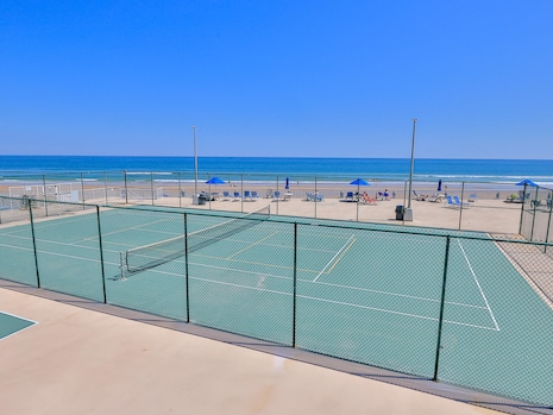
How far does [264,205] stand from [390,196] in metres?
14.7

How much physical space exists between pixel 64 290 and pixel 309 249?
31.9 ft

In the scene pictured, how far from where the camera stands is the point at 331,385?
6127mm

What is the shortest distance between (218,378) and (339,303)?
4.88 meters

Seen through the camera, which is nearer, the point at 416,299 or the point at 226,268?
the point at 416,299

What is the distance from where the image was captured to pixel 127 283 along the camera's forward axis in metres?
11.7

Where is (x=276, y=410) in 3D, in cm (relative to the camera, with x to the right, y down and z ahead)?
(0, 304, 550)

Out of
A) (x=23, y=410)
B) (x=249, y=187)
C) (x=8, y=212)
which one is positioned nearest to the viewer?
(x=23, y=410)

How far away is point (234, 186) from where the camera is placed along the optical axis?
51616 millimetres

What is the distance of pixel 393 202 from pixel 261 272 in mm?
24338

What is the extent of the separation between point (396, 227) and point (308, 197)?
45.4ft

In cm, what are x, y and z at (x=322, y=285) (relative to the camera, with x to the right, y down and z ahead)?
(150, 252, 1179)

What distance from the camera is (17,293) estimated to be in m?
10.1

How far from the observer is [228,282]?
1195cm

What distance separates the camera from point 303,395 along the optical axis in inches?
231

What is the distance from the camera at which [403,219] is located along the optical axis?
76.9 ft

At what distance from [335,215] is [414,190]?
20236 millimetres

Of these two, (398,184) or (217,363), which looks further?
(398,184)

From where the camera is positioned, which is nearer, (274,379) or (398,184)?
(274,379)

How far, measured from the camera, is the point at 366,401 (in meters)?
5.75

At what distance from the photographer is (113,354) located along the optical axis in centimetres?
702

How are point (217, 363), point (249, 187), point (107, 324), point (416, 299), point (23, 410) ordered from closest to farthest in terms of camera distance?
point (23, 410), point (217, 363), point (107, 324), point (416, 299), point (249, 187)

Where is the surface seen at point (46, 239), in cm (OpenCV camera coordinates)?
(-1093, 154, 1771)
